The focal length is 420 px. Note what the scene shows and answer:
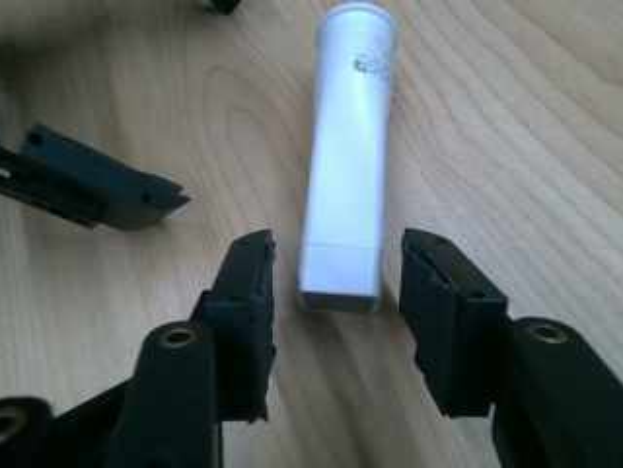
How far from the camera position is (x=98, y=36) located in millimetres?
160

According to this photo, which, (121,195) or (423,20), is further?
(423,20)

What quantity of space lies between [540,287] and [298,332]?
0.06m

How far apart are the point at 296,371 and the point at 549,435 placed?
6.3 cm

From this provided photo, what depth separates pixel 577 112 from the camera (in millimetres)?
134

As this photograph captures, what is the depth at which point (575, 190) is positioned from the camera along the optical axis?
12.3cm

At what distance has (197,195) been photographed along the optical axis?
12.9 centimetres

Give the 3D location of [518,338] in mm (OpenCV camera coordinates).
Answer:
(31, 16, 64)

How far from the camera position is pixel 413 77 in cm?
14.3

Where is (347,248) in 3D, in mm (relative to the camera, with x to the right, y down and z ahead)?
(8, 3, 96)

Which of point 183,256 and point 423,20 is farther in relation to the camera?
point 423,20

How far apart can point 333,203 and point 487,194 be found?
5.1 centimetres

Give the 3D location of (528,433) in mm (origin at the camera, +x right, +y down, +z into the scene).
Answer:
(31, 29, 61)

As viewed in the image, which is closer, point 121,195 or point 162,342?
point 162,342

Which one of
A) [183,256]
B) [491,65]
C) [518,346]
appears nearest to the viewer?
[518,346]

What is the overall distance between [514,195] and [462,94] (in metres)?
0.04

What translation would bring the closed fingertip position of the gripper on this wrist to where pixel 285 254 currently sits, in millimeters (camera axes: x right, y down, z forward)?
(-14, -3, 6)

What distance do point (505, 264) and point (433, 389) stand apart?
0.05 m

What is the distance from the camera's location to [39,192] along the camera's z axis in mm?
94

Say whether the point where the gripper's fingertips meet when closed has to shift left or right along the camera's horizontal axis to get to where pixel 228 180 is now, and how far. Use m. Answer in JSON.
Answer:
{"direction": "left", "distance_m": 0.032}

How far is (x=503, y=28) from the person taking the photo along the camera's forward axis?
15.1 centimetres

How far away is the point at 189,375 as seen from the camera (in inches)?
2.25

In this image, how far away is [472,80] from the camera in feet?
0.46

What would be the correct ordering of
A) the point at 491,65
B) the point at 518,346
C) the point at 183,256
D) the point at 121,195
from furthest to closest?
the point at 491,65 → the point at 183,256 → the point at 121,195 → the point at 518,346

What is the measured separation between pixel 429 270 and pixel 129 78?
0.13m

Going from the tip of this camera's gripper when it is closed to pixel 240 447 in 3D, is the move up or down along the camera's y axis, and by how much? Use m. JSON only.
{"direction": "down", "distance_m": 0.042}

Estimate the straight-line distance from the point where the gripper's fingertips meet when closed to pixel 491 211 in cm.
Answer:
4.8
